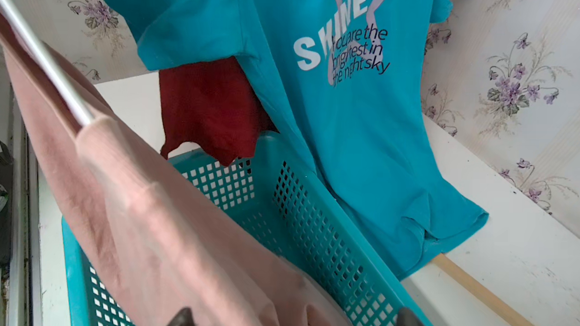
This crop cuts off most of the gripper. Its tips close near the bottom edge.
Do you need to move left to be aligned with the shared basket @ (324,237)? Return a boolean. false
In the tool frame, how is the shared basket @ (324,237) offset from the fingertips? 37mm to the right; 163mm down; 222mm forward
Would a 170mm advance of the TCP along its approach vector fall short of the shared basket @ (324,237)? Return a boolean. true
